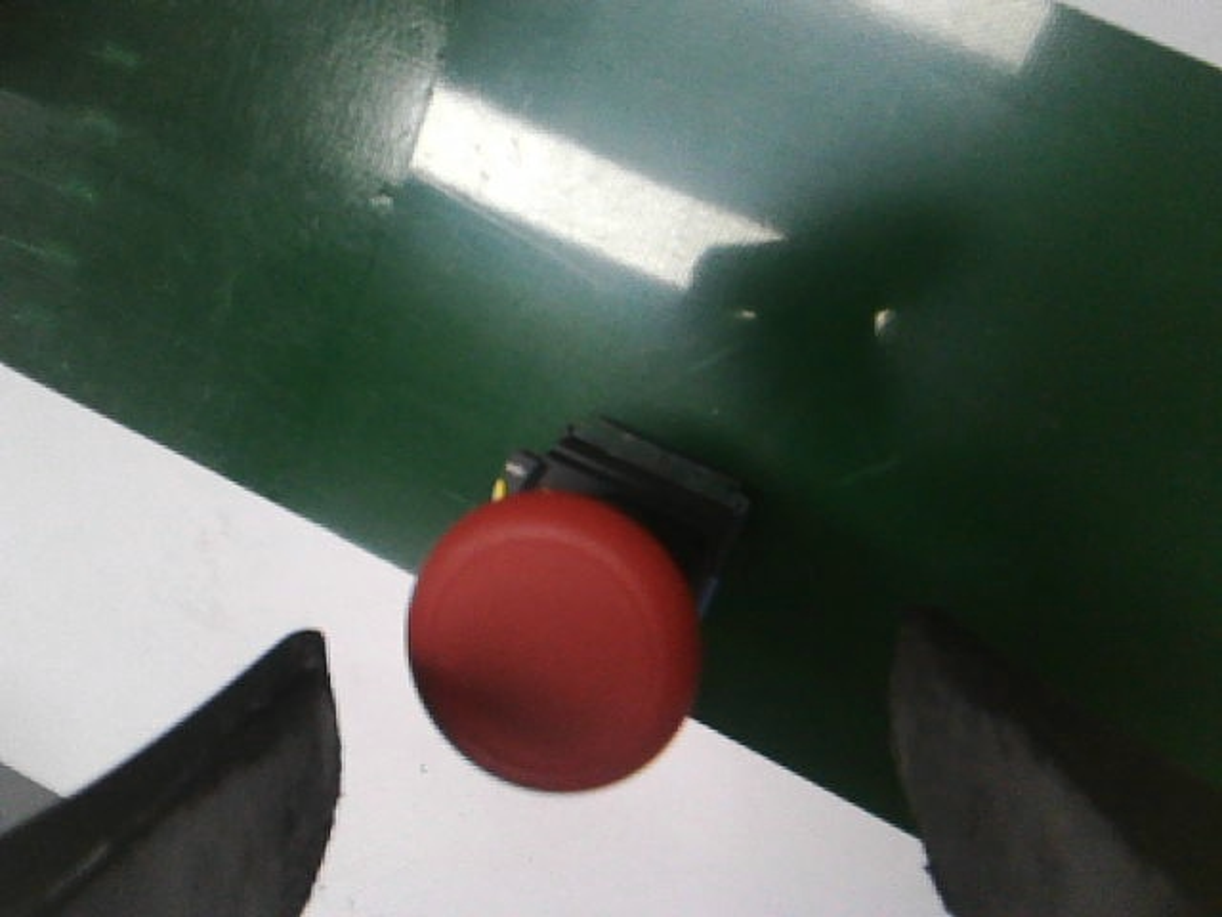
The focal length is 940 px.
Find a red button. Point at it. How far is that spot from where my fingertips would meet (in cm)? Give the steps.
Where the fingertips would meet: at (628, 694), depth ≈ 11.7 cm
Red button: at (554, 631), depth ≈ 10.0 cm
Ahead = object depth - fingertip depth = 10.0 - 11.7 = -1.7 cm
Right of the fingertips ≈ -0.8 cm
Down from the fingertips ≈ -1.1 cm
Total distance = √(ahead² + right² + down²) = √((-1.7)² + (-0.8)² + (-1.1)²) = 2.2 cm
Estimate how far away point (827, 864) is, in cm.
27.0
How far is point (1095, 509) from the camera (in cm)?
17.3
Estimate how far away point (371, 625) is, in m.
0.290
